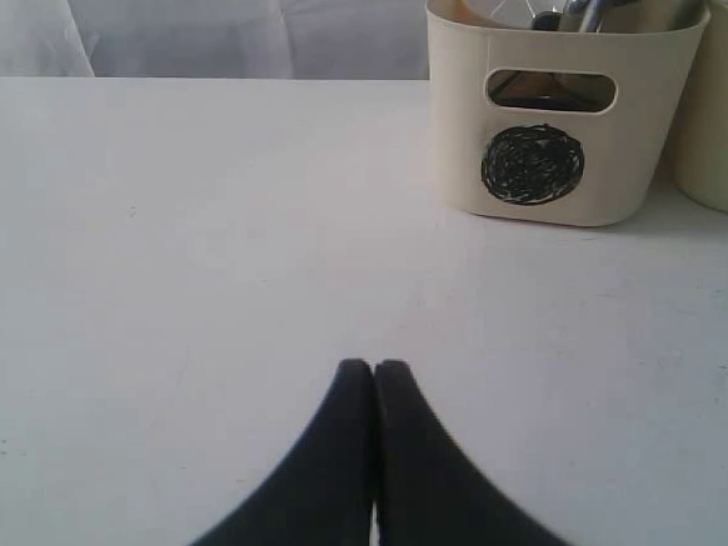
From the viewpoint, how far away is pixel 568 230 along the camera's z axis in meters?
0.446

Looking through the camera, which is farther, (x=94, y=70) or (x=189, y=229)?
(x=94, y=70)

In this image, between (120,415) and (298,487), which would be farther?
(120,415)

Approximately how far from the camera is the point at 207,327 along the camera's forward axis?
377 mm

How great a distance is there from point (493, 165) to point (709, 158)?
6.14 inches

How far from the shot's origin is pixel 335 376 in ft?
1.115

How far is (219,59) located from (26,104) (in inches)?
8.70

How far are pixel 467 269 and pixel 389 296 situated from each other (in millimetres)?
59

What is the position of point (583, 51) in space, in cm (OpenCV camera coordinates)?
(12.8, -12.9, 35.6)

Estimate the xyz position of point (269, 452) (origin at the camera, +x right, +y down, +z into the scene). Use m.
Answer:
(-0.046, 0.087, 0.306)

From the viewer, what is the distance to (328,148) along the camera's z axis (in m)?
0.564

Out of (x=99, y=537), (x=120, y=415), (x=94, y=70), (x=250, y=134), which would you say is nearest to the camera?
(x=99, y=537)

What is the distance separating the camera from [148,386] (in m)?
0.342

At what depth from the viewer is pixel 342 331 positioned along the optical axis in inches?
14.59

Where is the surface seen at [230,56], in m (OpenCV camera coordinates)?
(-0.164, -0.266, 0.748)

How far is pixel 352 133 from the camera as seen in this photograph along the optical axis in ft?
1.923

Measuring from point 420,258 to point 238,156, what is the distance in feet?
0.726

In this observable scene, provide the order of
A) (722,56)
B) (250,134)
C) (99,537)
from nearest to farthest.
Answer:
(99,537)
(722,56)
(250,134)

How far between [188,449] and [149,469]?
0.75 inches

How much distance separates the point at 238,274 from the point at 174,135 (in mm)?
244

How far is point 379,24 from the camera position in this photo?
713 mm

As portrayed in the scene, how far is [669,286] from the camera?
0.395m

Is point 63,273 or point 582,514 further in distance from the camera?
point 63,273
